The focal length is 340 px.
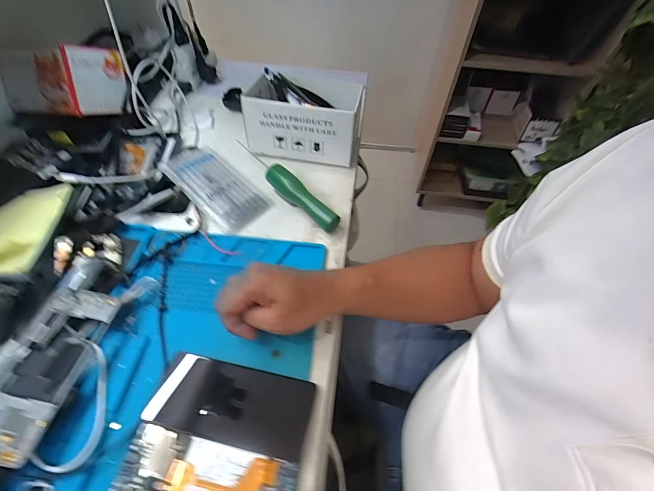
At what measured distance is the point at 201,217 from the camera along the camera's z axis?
49.9 centimetres

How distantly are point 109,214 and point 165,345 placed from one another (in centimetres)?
21.5

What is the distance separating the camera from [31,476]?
303 millimetres

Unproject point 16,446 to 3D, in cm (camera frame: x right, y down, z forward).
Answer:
(-27.2, 17.6, 29.9)

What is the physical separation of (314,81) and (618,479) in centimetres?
56.9

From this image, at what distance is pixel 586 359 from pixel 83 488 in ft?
1.363

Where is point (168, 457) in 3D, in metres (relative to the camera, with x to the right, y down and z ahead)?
(-0.147, 0.197, 0.318)

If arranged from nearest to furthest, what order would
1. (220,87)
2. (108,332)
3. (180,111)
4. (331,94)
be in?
1. (108,332)
2. (331,94)
3. (180,111)
4. (220,87)

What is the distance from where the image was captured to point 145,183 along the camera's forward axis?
52.2 cm

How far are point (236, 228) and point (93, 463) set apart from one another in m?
0.294

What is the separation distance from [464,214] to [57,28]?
1.417 metres

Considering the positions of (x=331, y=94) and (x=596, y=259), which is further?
(x=331, y=94)

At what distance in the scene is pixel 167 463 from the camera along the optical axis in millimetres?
315

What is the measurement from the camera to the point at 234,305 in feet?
1.113

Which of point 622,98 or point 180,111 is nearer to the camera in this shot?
point 180,111

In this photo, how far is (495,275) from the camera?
37.7 centimetres

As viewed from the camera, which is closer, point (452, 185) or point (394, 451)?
point (394, 451)

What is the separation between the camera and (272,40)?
1031 millimetres

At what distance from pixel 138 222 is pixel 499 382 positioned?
48.8 centimetres

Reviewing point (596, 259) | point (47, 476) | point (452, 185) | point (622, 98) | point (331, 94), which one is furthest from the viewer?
point (452, 185)

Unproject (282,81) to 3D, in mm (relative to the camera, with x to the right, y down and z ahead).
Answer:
(-71, -264, 549)

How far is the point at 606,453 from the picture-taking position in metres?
0.189

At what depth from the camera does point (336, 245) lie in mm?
480
